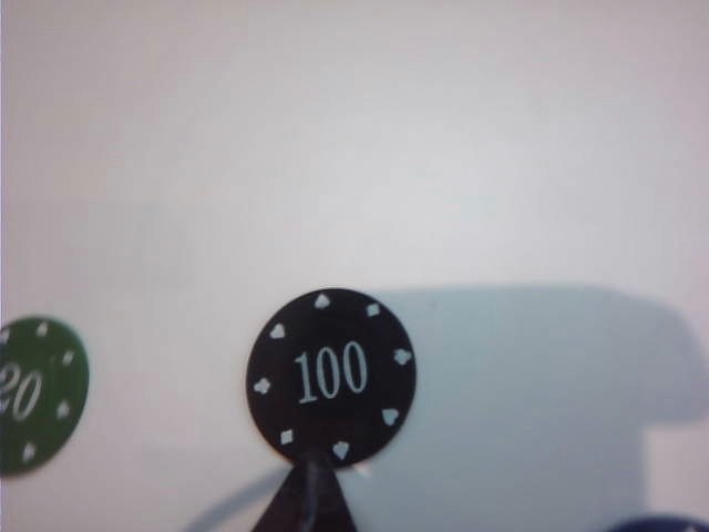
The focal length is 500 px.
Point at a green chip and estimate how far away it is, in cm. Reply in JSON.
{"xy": [34, 395], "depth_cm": 12.6}
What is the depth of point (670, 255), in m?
0.102
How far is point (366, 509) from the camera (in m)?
0.101
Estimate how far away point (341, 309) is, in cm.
11.3
